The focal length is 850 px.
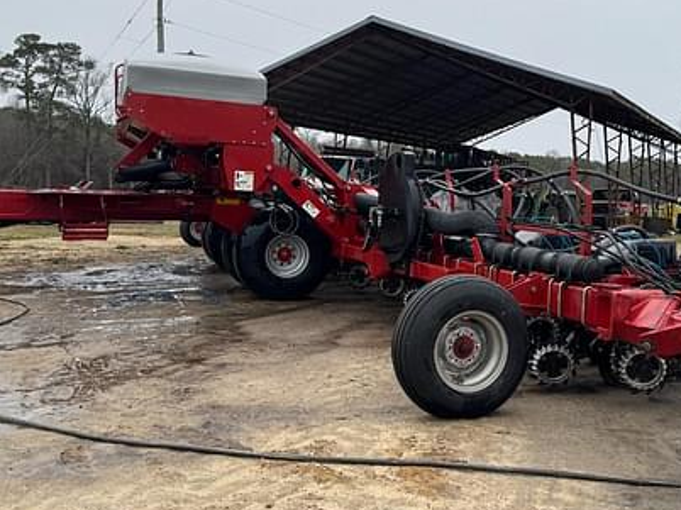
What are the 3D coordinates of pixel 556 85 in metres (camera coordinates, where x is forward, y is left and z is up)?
(16.28, -4.22, 3.31)

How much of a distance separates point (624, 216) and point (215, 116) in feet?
15.0

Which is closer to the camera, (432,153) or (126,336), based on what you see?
(126,336)

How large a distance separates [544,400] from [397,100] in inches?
594

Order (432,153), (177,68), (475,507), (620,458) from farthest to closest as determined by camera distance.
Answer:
(432,153), (177,68), (620,458), (475,507)

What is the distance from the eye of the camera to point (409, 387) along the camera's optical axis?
4538 millimetres

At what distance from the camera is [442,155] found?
70.3 feet

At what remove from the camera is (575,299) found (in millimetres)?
4821

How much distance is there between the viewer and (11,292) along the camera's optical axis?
10159 mm

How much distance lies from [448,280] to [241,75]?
4615 mm

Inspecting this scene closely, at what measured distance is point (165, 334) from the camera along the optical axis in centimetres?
765

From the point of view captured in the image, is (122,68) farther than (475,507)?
Yes

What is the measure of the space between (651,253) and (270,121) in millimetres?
4439

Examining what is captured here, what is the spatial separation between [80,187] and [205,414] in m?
5.99

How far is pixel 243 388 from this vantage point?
5.64m

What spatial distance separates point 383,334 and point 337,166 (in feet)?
19.5

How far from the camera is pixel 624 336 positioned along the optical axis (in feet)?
14.6

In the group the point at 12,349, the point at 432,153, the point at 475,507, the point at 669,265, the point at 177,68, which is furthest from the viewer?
the point at 432,153

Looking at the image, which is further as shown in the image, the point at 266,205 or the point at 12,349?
the point at 266,205

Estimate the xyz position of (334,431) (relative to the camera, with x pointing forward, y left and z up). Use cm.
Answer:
(460, 3, -94)

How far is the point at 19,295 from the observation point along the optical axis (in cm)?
988

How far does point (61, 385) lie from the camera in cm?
573

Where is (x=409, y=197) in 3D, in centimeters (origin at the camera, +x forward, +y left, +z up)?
(672, -55, 46)
